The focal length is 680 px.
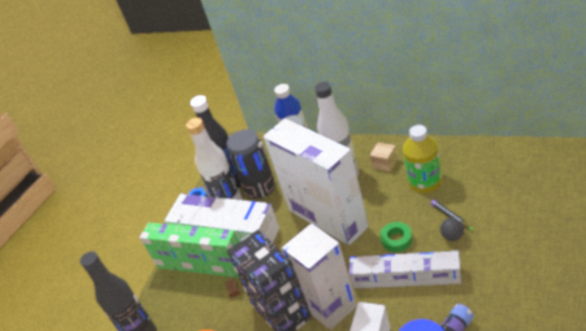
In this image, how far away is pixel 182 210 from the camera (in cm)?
136.4

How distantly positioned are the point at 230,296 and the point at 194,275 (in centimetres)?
10.5

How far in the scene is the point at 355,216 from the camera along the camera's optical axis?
4.168ft

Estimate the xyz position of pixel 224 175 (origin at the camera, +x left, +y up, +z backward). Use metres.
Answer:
(0.138, -0.021, -1.364)

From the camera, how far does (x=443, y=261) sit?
45.87 inches

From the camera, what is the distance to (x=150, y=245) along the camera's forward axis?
1.31 meters

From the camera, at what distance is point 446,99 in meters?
1.55

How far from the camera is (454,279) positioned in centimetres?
117.0

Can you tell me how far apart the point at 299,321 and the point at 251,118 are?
72.2cm

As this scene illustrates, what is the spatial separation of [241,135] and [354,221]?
0.29 meters

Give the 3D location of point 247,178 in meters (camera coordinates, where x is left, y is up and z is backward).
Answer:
(0.093, -0.027, -1.396)

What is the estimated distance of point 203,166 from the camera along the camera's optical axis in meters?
1.34

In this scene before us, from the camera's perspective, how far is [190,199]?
138.4 centimetres

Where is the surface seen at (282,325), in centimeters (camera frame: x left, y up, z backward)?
(1.8, -27.1, -115.1)

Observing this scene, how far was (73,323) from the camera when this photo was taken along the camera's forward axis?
211.3 centimetres
